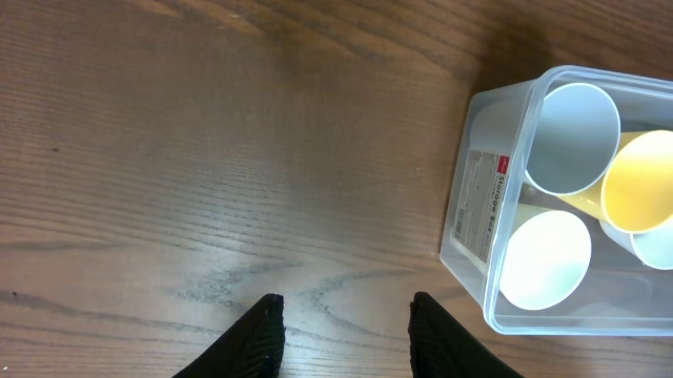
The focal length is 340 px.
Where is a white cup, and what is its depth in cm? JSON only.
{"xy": [548, 256], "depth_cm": 24.7}
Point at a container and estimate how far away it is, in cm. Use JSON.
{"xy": [617, 305], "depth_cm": 39.0}
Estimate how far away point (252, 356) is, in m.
0.068
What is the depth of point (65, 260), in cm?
26.7
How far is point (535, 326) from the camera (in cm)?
24.4
